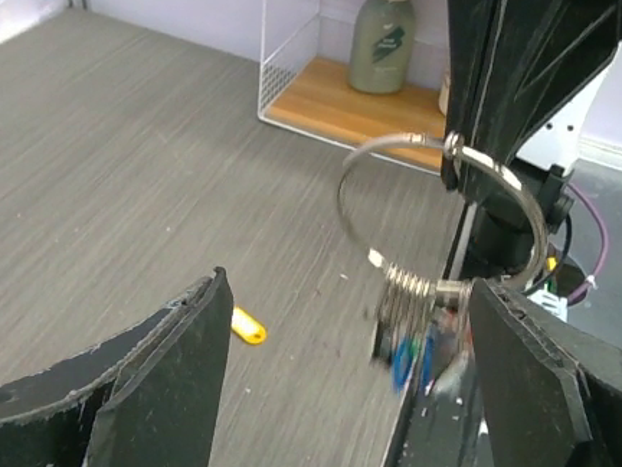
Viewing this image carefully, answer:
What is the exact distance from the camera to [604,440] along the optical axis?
68 millimetres

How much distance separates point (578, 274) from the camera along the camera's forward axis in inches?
23.98

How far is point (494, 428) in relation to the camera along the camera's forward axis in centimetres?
12.2

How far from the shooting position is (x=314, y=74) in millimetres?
842

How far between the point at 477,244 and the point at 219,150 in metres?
0.34

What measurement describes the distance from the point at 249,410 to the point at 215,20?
64.1 centimetres

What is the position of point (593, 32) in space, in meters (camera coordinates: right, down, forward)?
(0.098, -0.070, 0.185)

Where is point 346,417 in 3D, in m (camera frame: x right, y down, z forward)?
(0.030, 0.154, 0.478)

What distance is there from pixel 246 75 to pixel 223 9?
0.12m

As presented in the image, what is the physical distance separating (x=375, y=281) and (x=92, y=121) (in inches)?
16.51

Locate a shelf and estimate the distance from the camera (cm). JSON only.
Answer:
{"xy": [354, 98], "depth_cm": 80.6}

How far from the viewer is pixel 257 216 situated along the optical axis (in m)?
0.64

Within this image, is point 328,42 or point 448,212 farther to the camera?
point 328,42

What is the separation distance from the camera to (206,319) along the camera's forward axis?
0.408 feet

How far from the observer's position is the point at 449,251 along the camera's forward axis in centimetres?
62.2

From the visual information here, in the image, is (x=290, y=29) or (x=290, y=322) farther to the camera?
(x=290, y=29)

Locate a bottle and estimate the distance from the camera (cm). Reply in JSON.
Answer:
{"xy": [382, 43], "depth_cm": 76.1}

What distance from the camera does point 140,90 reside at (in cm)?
79.7

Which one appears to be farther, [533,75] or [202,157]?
[202,157]
